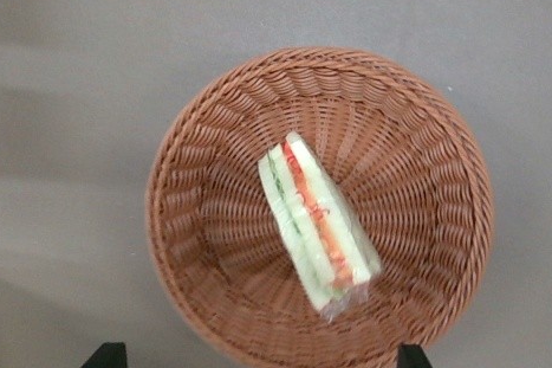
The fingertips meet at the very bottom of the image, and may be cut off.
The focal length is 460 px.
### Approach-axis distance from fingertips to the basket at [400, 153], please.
~258 millimeters.

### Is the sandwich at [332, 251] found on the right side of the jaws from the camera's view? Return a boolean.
True

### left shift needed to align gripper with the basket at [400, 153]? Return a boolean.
False

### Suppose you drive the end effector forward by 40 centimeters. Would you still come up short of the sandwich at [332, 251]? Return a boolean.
False

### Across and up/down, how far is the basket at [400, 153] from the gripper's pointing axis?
Right 103 millimeters, up 55 millimeters.

